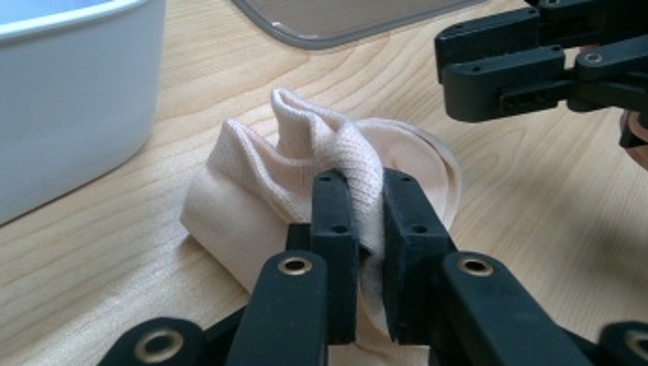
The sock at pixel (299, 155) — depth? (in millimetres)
115 mm
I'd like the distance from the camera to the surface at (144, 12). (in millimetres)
113 mm
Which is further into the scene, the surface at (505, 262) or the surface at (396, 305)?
The surface at (505, 262)
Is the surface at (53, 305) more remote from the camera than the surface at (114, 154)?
Nope
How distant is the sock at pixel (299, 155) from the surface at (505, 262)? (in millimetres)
143 mm
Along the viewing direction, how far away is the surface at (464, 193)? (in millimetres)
227 mm
